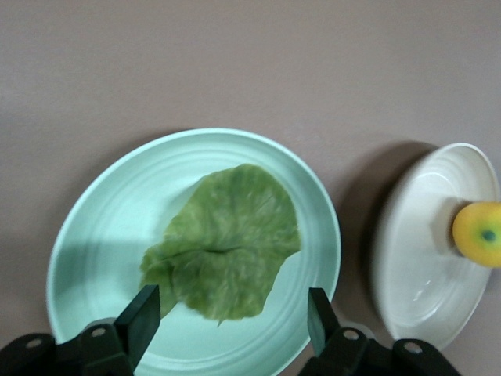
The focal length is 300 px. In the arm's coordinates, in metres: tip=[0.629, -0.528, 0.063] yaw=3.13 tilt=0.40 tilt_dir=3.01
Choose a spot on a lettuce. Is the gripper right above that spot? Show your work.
Lettuce: at (221, 254)
Where the gripper would land: (209, 271)
Offset right in the picture ≈ 0.010 m
Offset up in the picture ≈ 0.011 m
Picture right, in the arm's axes = (cos(yaw), sin(yaw)) = (cos(3.13), sin(3.13)) = (-1.000, 0.012)
Picture up, in the arm's axes = (-sin(yaw), cos(yaw)) = (-0.012, -1.000)
Move = offset right × picture right + offset up × picture up = 0.010 × (-1.000, 0.012) + 0.011 × (-0.012, -1.000) = (-0.010, -0.011) m
Goal = tip + move = (0.629, -0.528) + (-0.010, -0.011) = (0.619, -0.539) m
Length of the move = √((-0.010)² + (-0.011)²) = 0.015 m
Lined up (within 0.02 m)? 0.015 < 0.02, so yes
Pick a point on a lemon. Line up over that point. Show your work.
Lemon: at (477, 222)
Where the gripper would land: (209, 271)
Offset right in the picture ≈ 0.260 m
Offset up in the picture ≈ 0.011 m
Picture right, in the arm's axes = (cos(yaw), sin(yaw)) = (cos(3.13), sin(3.13)) = (-1.000, 0.012)
Picture up, in the arm's axes = (-sin(yaw), cos(yaw)) = (-0.012, -1.000)
Move = offset right × picture right + offset up × picture up = 0.260 × (-1.000, 0.012) + 0.011 × (-0.012, -1.000) = (-0.260, -0.008) m
Goal = tip + move = (0.629, -0.528) + (-0.260, -0.008) = (0.369, -0.536) m
Length of the move = √((-0.260)² + (-0.008)²) = 0.260 m
Lined up before the move (within 0.02 m)? 0.260 ≥ 0.02, so no
